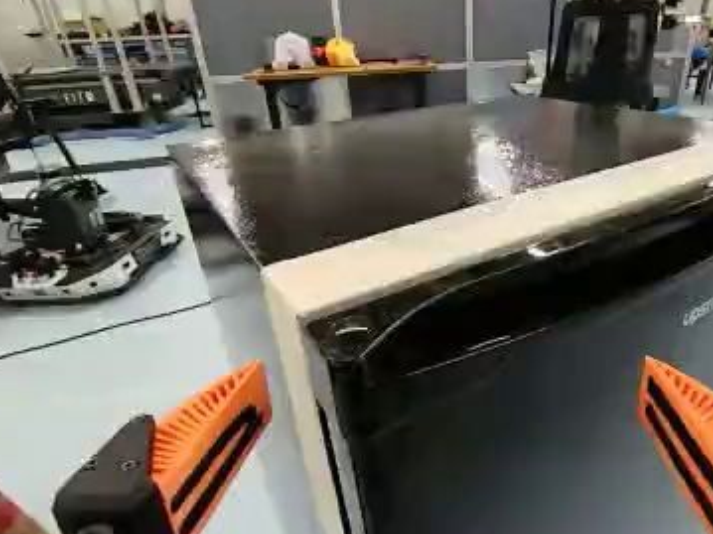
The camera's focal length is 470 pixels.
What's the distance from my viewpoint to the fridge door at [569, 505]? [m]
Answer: around 0.251 m
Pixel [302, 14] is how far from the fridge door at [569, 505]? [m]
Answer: around 3.102 m
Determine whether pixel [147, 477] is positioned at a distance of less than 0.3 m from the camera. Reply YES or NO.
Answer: YES
